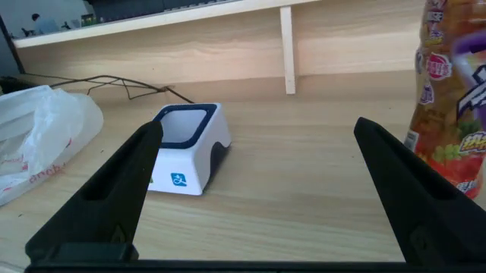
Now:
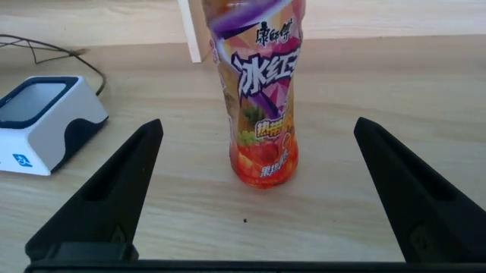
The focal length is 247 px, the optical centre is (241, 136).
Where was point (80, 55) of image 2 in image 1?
[169, 91]
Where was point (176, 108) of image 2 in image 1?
[295, 134]
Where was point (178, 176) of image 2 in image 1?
[334, 196]
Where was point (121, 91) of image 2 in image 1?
[227, 120]
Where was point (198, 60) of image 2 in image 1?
[292, 91]
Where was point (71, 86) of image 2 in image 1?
[213, 112]
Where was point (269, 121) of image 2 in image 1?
[483, 134]
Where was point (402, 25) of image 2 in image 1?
out of view
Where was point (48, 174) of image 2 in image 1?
[200, 193]
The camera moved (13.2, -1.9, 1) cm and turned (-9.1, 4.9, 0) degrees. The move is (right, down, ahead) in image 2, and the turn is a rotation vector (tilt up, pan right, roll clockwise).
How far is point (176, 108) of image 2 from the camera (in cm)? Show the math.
Same point in image 1: (295, 134)
Lens distortion: small
With the camera's turn undone = (295, 134) rotated by (9.1, -4.9, 0) degrees = (274, 95)
Disparity in x = 274 − 176 = 98 px
Pixels from centre = 274 − 241 = 33 px
Depth = (focal length × move right − pixels from centre × move ahead) ÷ disparity = (247 × 13.2 − 33 × 1) ÷ 98 = (3260.4 − 33) ÷ 98 = 3227.4 ÷ 98 = 32.9 cm
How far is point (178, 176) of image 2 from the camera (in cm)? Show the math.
Same point in image 1: (334, 196)
Lens distortion: small
With the camera's turn undone = (334, 196) rotated by (9.1, -4.9, 0) degrees = (309, 155)
Disparity in x = 309 − 178 = 131 px
Pixels from centre = 309 − 241 = 68 px
Depth = (focal length × move right − pixels from centre × move ahead) ÷ disparity = (247 × 13.2 − 68 × 1) ÷ 131 = (3260.4 − 68) ÷ 131 = 3192.4 ÷ 131 = 24.4 cm
